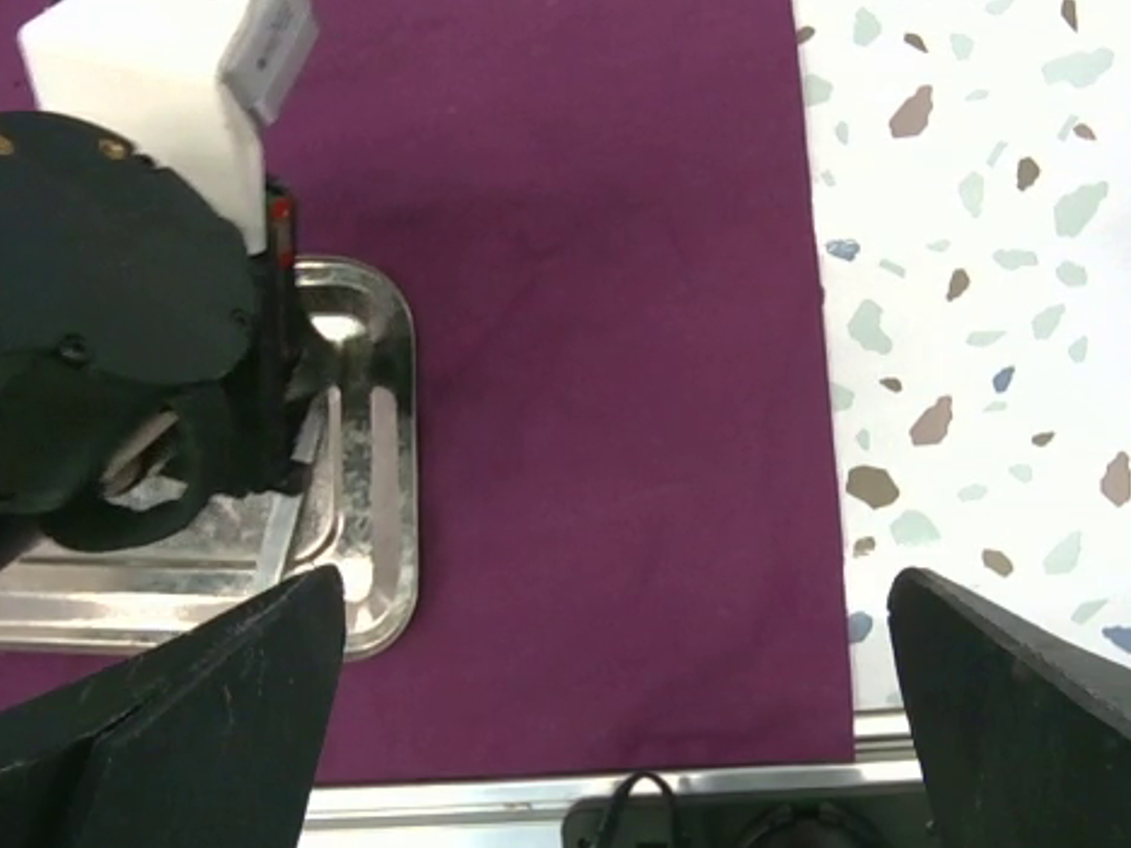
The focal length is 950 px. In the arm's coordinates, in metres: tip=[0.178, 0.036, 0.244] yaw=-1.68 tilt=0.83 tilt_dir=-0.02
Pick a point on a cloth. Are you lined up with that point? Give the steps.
Cloth: pixel (542, 119)
Where the gripper would land if lowered straight down: (681, 487)
Error right in the picture ≈ -0.054 m
Error up in the picture ≈ 0.145 m
Picture right, in the arm's axes = (cos(yaw), sin(yaw)) = (cos(-1.68), sin(-1.68)) = (-0.109, -0.994)
Picture up, in the arm's axes = (-sin(yaw), cos(yaw)) = (0.994, -0.109)
Move = error right × picture right + error up × picture up = -0.054 × (-0.109, -0.994) + 0.145 × (0.994, -0.109) = (0.150, 0.038) m
Goal = tip + move = (0.178, 0.036) + (0.150, 0.038) = (0.328, 0.074) m
Length of the move = √(0.150² + 0.038²) = 0.155 m
Lined up (within 0.02 m)? 0.155 ≥ 0.02, so no
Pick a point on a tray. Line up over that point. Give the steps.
Tray: pixel (64, 602)
Where the gripper would land if lowered straight down: (681, 487)
Error right in the picture ≈ -0.267 m
Error up in the picture ≈ -0.051 m
Picture right, in the arm's axes = (cos(yaw), sin(yaw)) = (cos(-1.68), sin(-1.68)) = (-0.109, -0.994)
Picture up, in the arm's axes = (-sin(yaw), cos(yaw)) = (0.994, -0.109)
Move = error right × picture right + error up × picture up = -0.267 × (-0.109, -0.994) + (-0.051) × (0.994, -0.109) = (-0.022, 0.271) m
Goal = tip + move = (0.178, 0.036) + (-0.022, 0.271) = (0.156, 0.307) m
Length of the move = √((-0.022)² + 0.271²) = 0.272 m
Already lined up (within 0.02 m)? 0.272 ≥ 0.02, so no
